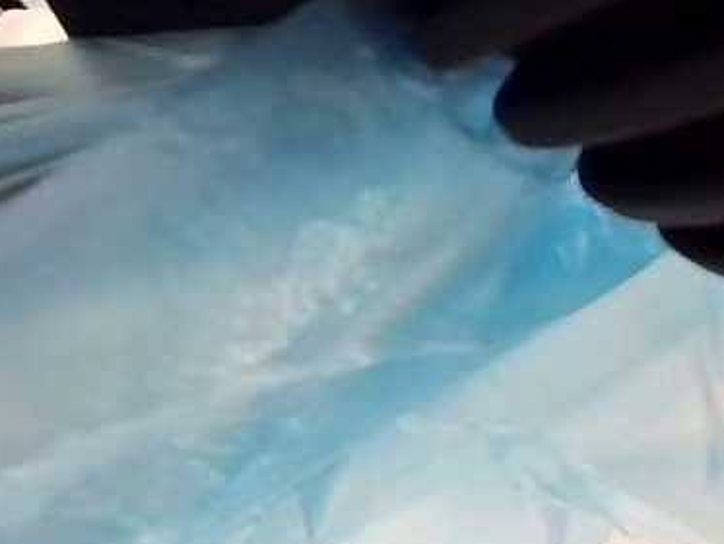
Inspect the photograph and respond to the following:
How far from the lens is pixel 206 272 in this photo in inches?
5.52

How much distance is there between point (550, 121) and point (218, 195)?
7.3 centimetres

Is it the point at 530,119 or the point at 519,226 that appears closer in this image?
the point at 530,119

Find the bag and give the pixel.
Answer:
(263, 428)

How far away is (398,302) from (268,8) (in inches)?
3.51

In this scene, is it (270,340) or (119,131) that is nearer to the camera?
(119,131)

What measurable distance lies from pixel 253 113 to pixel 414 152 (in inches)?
1.08

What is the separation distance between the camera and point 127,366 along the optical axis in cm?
15.6

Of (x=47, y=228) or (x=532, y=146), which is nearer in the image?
(x=532, y=146)

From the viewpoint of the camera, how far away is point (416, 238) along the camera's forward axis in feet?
0.433

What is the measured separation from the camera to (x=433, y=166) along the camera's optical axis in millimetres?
109

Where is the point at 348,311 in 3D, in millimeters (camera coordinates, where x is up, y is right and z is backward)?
(-11, -3, -154)

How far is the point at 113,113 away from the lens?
108 millimetres

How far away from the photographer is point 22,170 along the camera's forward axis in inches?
4.79

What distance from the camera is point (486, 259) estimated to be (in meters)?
0.148

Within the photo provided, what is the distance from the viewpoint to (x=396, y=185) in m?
0.114

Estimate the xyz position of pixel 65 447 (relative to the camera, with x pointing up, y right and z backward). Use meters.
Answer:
(-0.054, -0.089, -0.183)

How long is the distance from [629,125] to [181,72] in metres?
0.064
